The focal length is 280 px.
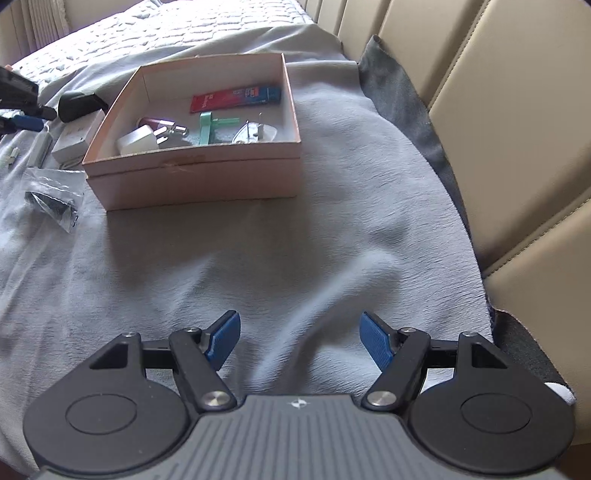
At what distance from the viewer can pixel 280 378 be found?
0.569 ft

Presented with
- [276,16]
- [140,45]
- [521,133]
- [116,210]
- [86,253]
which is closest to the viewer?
[521,133]

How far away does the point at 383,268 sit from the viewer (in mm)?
220

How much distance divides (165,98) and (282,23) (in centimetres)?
46.5

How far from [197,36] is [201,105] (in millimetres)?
371

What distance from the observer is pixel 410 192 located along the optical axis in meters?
0.25

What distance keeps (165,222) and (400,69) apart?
1.088ft

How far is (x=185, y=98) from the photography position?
1.114 ft

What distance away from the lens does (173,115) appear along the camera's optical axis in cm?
32.2

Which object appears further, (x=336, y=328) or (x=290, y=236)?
(x=290, y=236)

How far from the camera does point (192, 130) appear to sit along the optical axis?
0.31m

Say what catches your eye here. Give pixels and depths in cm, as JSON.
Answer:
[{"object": "red packet", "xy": [235, 98], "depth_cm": 32.7}, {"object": "pink box", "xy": [194, 180], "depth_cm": 22.8}]

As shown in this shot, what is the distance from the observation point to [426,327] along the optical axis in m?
0.20

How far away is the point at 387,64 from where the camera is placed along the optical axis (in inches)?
12.49

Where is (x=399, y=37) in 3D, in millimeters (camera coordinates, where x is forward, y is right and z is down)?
(288, 138, -275)

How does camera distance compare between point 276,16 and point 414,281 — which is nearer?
point 414,281

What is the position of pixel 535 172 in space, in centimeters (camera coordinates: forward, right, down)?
(14.6, 17.6, -5.2)

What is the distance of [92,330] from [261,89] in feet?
1.09
